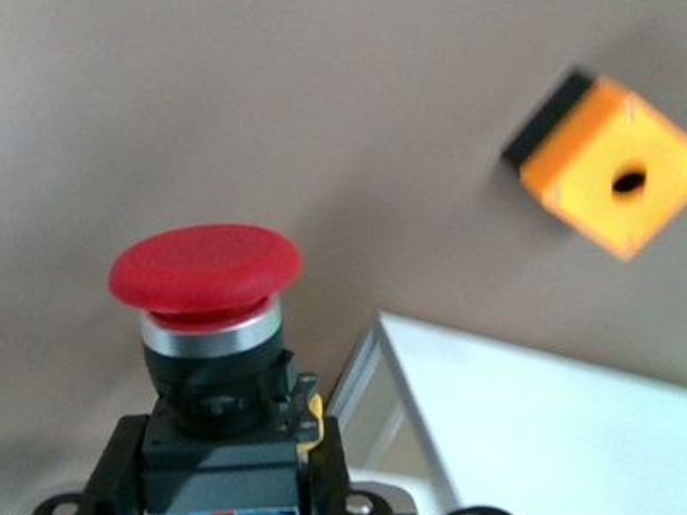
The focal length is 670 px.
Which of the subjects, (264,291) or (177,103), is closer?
(264,291)

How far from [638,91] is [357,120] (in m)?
0.182

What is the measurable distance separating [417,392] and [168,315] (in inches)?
11.91

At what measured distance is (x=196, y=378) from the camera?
0.438ft

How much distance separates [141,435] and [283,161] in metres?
0.288

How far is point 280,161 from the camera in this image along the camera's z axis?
41.7 centimetres

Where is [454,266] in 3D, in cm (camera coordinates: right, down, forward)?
(7.8, 0.5, 48.5)

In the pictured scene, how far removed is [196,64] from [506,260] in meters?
0.259

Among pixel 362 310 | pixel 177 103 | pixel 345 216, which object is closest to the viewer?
pixel 177 103

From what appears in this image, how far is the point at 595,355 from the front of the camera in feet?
1.826

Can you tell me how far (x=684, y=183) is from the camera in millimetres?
404

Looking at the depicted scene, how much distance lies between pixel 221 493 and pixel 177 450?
13 mm

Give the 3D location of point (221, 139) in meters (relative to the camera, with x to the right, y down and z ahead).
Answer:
(-0.075, -0.073, 0.401)

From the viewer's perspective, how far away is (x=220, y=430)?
0.139 m

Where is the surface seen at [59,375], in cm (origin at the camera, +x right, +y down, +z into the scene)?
(-20.9, 8.7, 47.4)

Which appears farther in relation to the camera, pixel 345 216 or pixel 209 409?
pixel 345 216

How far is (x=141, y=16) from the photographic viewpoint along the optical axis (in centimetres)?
35.3

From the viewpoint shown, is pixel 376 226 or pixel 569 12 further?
pixel 376 226

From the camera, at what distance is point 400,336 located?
18.59 inches

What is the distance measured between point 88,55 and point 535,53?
0.877ft

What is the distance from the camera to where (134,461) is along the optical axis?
0.139 metres

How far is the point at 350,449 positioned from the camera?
493 mm

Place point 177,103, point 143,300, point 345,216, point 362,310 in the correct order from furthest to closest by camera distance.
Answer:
point 362,310 > point 345,216 > point 177,103 > point 143,300
